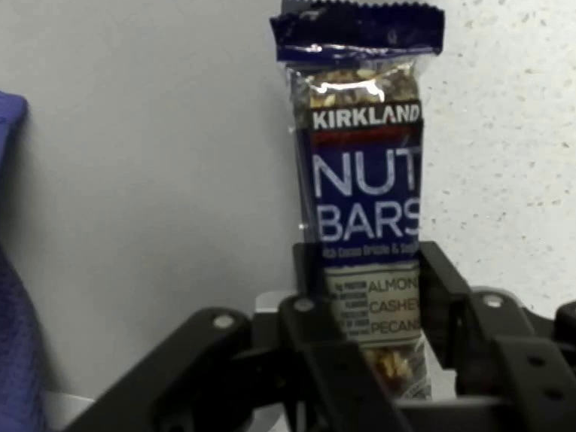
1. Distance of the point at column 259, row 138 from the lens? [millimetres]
About 233 mm
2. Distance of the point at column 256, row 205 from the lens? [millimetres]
About 242 mm
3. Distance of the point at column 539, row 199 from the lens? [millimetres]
About 250 mm
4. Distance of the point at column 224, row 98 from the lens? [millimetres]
About 228 mm
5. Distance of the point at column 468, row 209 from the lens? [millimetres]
About 250 mm
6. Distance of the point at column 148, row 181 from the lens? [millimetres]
About 237 mm
